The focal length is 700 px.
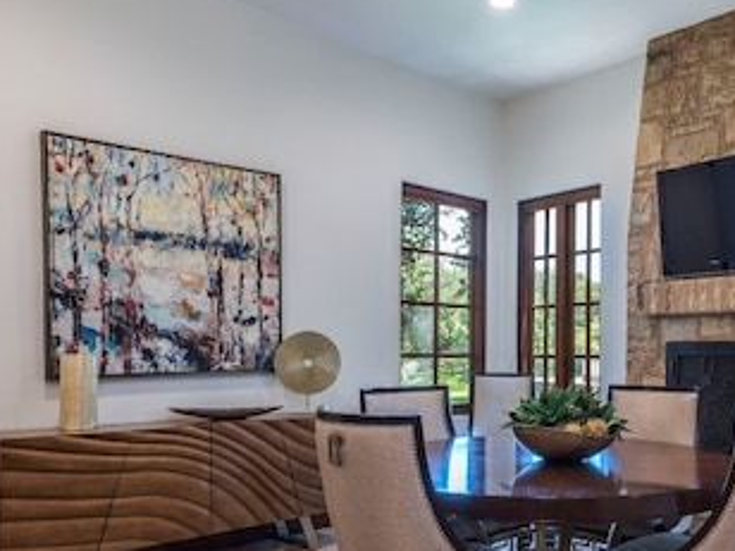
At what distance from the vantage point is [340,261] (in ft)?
15.3

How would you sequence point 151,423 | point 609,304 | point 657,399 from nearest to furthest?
point 657,399 < point 151,423 < point 609,304

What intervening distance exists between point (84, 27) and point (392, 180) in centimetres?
193

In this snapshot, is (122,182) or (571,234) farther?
(571,234)

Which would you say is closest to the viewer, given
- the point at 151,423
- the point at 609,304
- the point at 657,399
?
the point at 657,399

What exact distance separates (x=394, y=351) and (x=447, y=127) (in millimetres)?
1722

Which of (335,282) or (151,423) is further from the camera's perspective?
(335,282)

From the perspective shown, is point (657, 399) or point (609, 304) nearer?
point (657, 399)

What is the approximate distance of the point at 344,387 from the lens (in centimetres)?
463

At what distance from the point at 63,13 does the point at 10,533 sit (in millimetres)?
2416

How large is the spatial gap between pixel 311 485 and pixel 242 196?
167cm

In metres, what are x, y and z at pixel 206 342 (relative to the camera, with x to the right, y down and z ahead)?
(-0.84, 0.38, 4.06)

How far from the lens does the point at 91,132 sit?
3894 millimetres

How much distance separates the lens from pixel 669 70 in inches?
168

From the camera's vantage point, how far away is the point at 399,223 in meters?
4.98

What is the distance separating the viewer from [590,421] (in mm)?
2253

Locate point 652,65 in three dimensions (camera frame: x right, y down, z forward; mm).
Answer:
(1850, -1361, 4394)

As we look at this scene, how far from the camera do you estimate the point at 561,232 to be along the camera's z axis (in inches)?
199

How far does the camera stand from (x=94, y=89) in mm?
3925

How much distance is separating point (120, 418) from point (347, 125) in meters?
2.25

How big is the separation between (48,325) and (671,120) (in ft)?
11.9

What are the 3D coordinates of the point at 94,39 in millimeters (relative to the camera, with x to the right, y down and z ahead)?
(-1291, -1143, 3951)

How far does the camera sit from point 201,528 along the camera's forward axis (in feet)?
11.6
